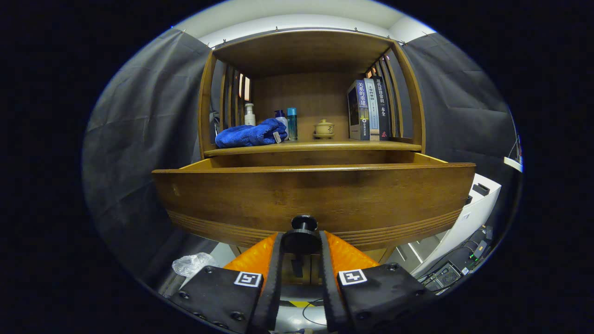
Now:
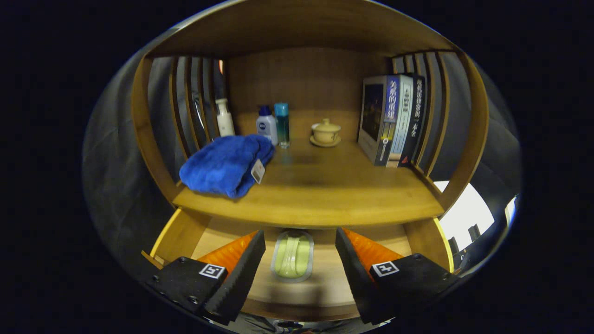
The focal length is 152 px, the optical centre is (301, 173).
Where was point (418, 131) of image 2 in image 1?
[386, 112]
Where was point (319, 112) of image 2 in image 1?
[319, 117]
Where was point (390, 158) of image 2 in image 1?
[371, 133]
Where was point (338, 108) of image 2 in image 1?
[332, 114]
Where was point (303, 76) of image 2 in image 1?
[306, 92]
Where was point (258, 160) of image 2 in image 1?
[276, 132]
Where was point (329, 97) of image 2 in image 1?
[325, 106]
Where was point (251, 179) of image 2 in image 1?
[271, 139]
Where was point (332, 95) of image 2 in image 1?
[326, 105]
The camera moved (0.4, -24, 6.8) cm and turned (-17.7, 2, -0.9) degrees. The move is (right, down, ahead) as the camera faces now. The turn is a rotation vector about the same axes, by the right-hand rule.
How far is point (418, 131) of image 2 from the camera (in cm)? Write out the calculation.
In image 1: (386, 112)
Lens distortion: too large to triangulate
Estimated depth ≈ 27.2 cm
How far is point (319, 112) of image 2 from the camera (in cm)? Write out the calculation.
In image 1: (319, 117)
Lens distortion: too large to triangulate
Estimated depth ≈ 45.7 cm
